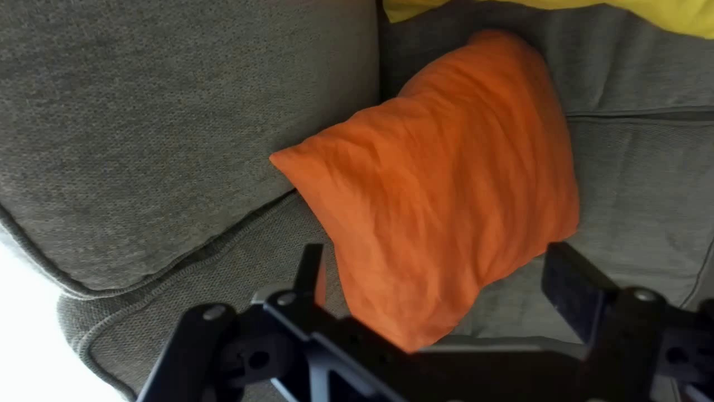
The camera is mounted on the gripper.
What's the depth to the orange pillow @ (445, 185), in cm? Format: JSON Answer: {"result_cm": 45.2}
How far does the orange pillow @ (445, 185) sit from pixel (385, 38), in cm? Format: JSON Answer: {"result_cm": 26.0}
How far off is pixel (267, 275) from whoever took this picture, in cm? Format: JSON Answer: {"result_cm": 48.0}
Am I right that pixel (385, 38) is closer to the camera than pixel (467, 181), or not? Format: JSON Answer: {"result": false}
